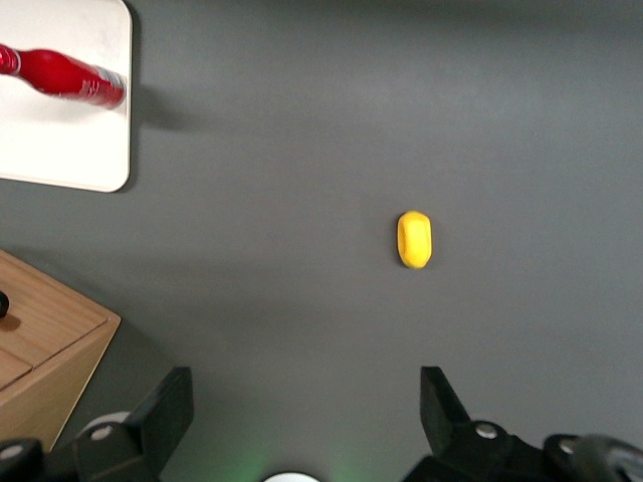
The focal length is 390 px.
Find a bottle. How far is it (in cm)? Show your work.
Position in the image: (58, 75)
Opposite edges: (54, 95), (67, 56)
Apparent span = √((67 − 54)² + (95 − 56)²) = 41 px
True span ≈ 4.7 cm
Depth = focal length × true span ÷ apparent span = 390 × 4.7 ÷ 41 = 44.7 cm
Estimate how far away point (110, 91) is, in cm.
50.9
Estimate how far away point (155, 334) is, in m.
0.62
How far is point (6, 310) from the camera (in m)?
0.48
